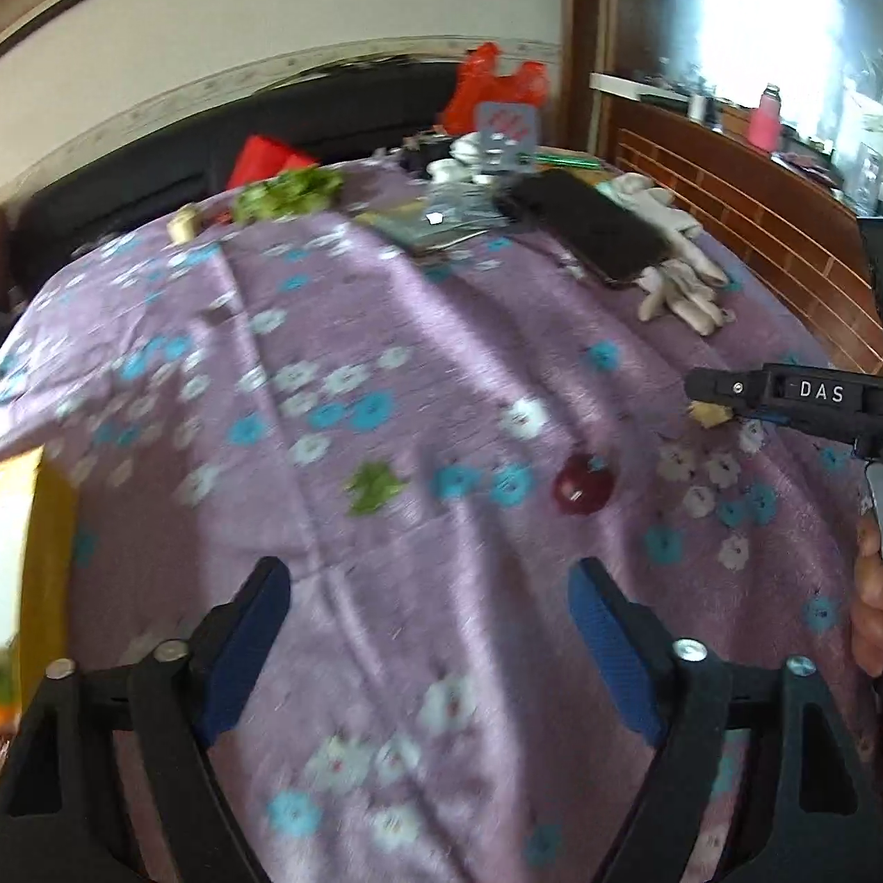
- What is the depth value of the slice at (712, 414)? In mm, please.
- 210 mm
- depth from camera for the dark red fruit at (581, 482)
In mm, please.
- 182 mm
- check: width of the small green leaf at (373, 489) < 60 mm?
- Yes
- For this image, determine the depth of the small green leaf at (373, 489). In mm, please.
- 204 mm
